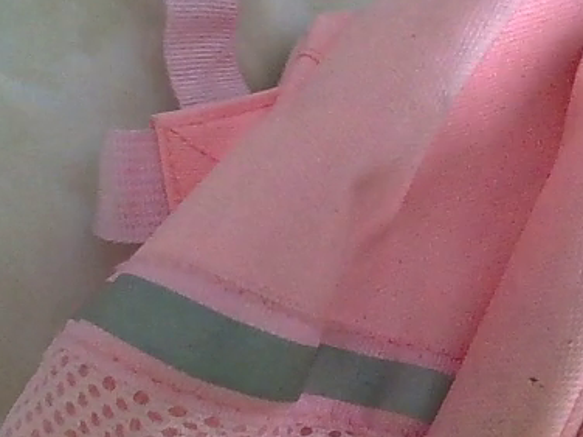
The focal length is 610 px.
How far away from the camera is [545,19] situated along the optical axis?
11.6 centimetres

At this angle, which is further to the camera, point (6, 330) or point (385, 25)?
point (6, 330)

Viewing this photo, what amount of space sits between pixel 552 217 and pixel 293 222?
4.5cm

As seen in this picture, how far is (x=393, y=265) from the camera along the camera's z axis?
11.0 cm

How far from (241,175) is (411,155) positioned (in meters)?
0.03

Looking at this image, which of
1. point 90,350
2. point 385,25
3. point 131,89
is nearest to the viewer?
point 90,350

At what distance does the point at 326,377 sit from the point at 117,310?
0.04 metres

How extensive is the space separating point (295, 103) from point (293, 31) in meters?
0.10

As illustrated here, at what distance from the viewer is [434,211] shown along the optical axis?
113 millimetres

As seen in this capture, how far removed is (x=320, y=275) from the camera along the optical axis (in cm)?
9.9

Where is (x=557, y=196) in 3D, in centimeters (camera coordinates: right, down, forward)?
(4.6, -0.4, 10.6)

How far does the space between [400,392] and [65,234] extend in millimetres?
91

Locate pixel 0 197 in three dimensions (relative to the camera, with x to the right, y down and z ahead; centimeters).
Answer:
(-6.6, -0.5, 14.0)

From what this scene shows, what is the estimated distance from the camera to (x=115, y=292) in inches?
3.63

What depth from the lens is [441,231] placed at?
0.369ft

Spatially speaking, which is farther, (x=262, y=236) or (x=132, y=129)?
(x=132, y=129)

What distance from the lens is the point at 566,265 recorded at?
0.323 feet

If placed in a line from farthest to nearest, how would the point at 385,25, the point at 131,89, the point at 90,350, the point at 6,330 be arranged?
the point at 131,89 → the point at 6,330 → the point at 385,25 → the point at 90,350

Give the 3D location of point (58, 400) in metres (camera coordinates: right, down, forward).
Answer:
(-0.035, 0.027, 0.088)

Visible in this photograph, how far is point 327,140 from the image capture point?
102mm

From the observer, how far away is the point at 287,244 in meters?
0.10

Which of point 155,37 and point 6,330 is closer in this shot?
point 6,330
